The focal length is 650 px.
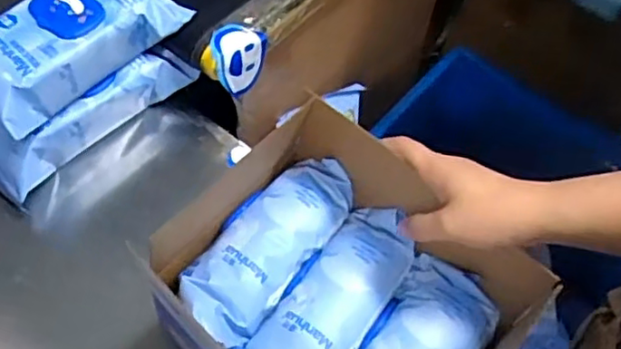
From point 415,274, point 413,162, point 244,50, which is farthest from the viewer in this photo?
point 244,50

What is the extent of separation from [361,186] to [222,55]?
8.69 inches

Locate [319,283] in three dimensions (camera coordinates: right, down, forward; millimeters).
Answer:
(5, 91, 567)

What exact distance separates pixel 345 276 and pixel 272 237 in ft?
0.23

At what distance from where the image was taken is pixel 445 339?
0.55 meters

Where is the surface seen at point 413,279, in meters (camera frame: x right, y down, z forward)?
(0.085, 0.088, 0.582)

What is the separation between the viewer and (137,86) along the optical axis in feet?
2.36

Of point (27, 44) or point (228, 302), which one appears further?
point (27, 44)

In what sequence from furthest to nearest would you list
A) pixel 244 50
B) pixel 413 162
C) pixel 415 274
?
pixel 244 50 > pixel 415 274 > pixel 413 162

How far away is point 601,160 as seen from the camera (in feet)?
3.80

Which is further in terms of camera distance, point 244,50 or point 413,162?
point 244,50

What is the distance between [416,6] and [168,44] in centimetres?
50.6

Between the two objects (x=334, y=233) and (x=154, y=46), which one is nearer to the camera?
(x=334, y=233)

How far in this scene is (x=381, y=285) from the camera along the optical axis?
573 mm

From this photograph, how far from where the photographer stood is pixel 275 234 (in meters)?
0.58

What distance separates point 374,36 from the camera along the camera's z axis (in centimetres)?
104.6

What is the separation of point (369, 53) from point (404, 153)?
0.57 metres

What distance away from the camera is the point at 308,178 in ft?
1.99

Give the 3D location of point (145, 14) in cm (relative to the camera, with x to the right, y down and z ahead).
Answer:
(-17.8, -17.1, 67.2)

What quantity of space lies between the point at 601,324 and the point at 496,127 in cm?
87.3

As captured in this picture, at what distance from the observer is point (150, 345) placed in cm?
63.4

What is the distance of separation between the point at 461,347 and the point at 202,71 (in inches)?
15.18

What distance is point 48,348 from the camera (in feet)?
2.41
